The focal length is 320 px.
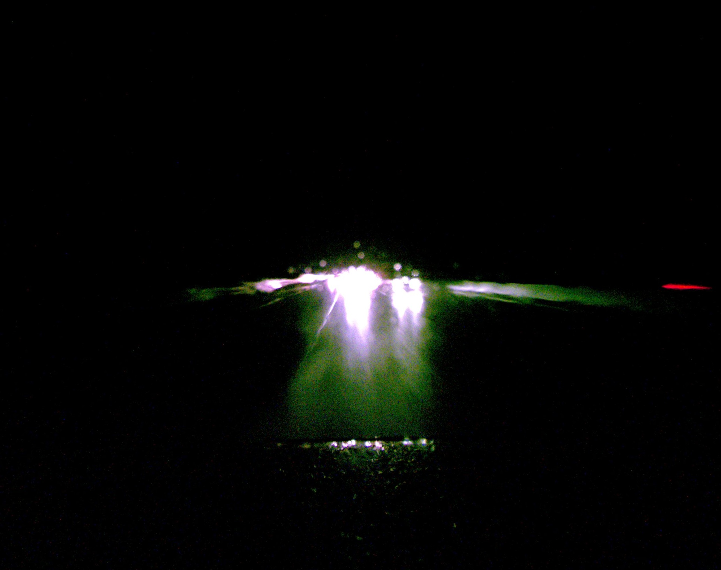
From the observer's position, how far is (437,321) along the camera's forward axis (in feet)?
36.1

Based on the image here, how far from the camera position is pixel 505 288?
17093 millimetres

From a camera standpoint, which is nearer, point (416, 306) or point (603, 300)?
point (603, 300)

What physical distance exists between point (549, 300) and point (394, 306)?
6559mm

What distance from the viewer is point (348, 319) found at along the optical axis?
12.0 metres

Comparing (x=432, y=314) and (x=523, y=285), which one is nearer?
(x=432, y=314)

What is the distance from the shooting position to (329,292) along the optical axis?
1197 inches

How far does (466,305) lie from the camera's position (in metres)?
15.4

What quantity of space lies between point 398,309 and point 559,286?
6762 millimetres

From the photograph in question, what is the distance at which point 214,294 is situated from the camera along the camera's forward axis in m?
18.8

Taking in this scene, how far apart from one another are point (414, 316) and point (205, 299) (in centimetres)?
1207

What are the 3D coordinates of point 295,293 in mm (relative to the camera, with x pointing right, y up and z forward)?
(-5920, -810, 28539)

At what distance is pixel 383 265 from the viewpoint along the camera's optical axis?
12.4ft

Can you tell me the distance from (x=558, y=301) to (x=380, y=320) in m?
7.14

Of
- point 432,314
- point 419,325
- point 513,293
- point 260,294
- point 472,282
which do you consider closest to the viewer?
point 419,325

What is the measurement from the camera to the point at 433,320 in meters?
11.3

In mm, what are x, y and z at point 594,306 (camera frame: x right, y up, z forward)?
(7718, -702, 10979)

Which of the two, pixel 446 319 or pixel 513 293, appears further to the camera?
pixel 513 293

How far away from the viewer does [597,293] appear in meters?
11.0

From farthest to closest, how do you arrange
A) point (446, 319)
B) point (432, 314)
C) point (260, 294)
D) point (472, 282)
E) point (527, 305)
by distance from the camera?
point (260, 294), point (472, 282), point (527, 305), point (432, 314), point (446, 319)

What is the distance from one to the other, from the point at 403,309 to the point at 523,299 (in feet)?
18.4

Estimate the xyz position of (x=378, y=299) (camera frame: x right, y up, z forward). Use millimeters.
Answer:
(1160, -932, 20195)

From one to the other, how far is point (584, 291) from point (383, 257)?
1070 centimetres
